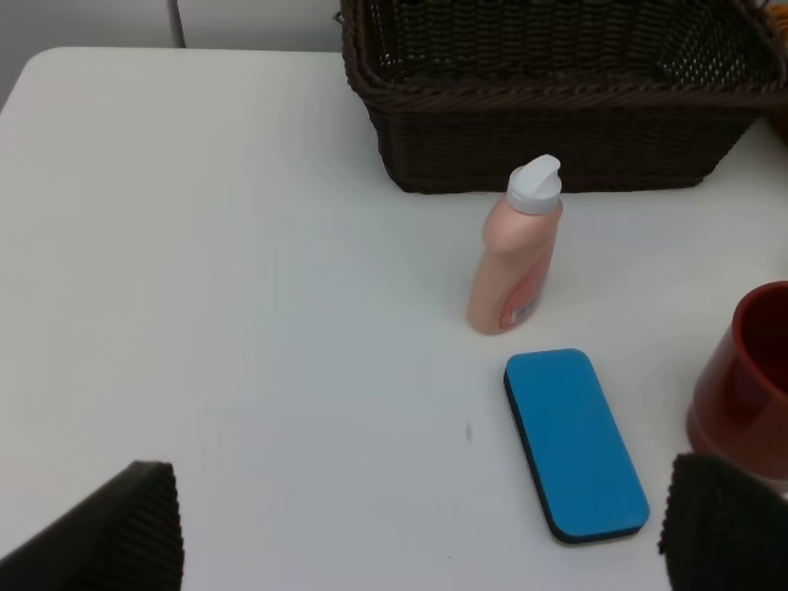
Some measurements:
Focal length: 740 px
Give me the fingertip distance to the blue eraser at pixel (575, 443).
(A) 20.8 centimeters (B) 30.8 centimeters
(B) 30.8 centimeters
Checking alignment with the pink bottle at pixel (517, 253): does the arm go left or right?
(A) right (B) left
(A) right
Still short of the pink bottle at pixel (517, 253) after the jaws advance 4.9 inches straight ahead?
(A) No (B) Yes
(B) Yes
